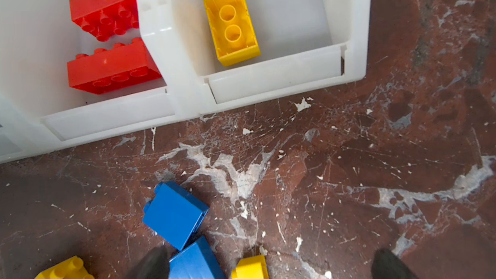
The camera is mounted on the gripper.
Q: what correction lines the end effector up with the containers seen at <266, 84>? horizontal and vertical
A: right by 0.2 cm; up by 2.0 cm
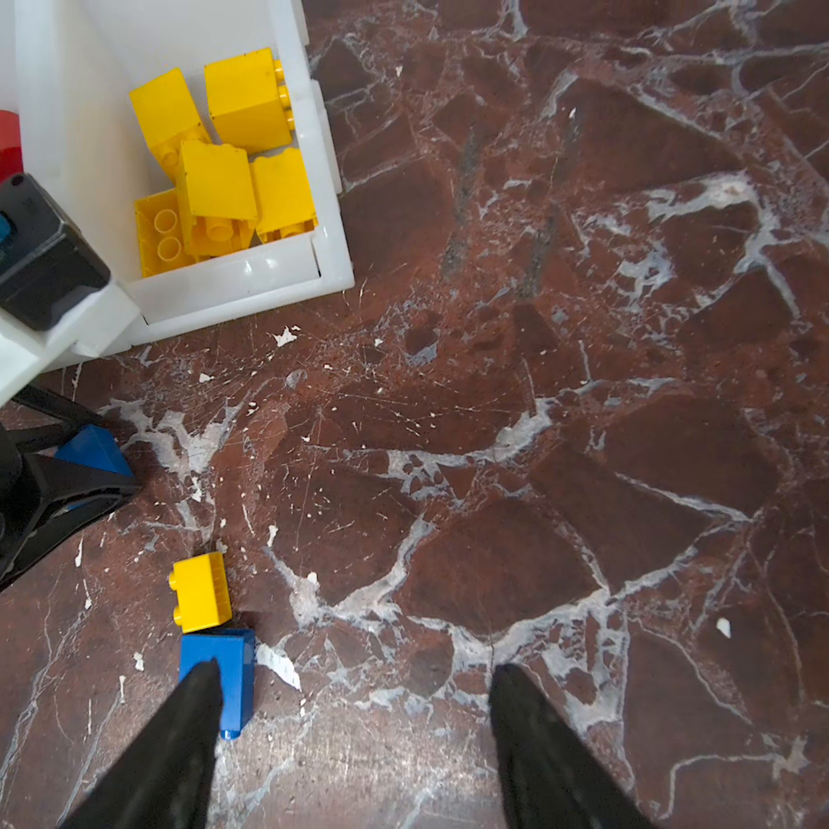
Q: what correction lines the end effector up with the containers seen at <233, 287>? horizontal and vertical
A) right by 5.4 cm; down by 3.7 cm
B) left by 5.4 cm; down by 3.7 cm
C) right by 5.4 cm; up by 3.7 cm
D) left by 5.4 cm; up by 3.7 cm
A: D
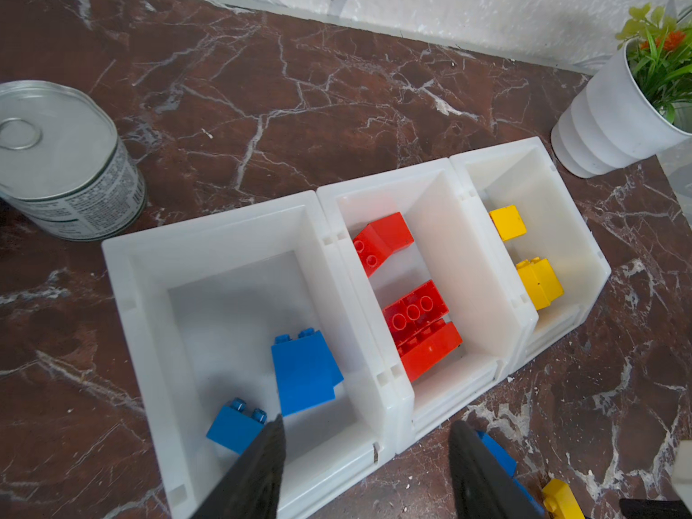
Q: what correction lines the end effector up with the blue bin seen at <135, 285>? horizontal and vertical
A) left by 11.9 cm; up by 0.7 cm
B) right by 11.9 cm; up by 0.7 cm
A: A
